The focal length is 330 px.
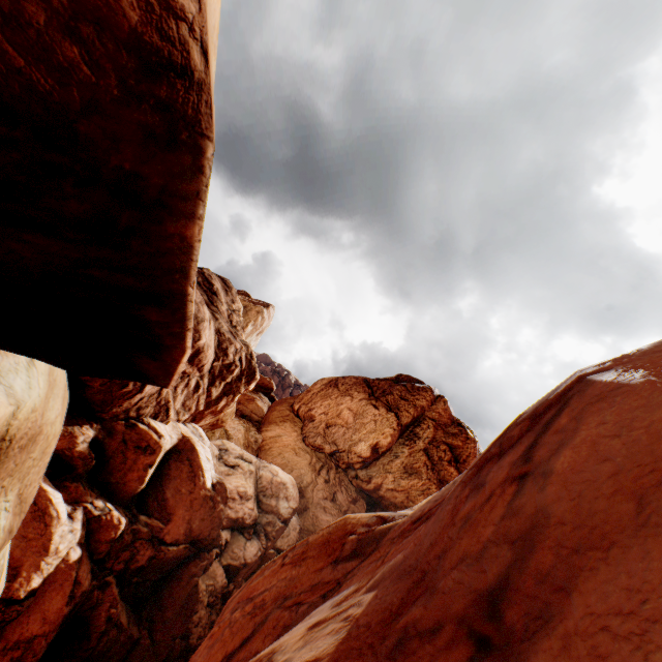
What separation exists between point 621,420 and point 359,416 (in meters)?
35.0

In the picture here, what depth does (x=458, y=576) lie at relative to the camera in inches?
106

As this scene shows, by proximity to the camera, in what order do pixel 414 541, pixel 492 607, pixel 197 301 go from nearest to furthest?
pixel 492 607
pixel 414 541
pixel 197 301

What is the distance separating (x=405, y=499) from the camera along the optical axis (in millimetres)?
32781

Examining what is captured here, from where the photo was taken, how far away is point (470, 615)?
2264 mm

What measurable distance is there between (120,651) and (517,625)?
20390 millimetres

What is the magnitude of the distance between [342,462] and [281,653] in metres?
33.9

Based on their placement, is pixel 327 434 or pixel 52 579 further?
pixel 327 434

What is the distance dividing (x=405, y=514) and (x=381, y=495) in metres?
28.9

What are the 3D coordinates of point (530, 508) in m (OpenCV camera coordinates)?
(1.59, 1.41, 2.64)

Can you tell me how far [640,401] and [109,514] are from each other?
57.7 feet

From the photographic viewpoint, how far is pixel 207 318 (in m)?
21.0

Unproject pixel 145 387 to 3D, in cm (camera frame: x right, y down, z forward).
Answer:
(-909, 276, 1620)

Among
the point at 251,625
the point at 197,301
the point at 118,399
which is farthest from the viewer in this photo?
the point at 197,301

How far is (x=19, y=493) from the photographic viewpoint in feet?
12.8

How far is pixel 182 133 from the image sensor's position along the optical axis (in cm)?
114

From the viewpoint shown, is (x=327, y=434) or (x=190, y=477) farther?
(x=327, y=434)

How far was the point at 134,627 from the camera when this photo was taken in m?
15.2

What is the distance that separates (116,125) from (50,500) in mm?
16269

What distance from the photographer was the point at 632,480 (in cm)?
196

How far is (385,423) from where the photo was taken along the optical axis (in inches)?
1326

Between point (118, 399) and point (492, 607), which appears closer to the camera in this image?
point (492, 607)

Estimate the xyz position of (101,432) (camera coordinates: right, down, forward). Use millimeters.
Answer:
(-10285, 4574, 14859)
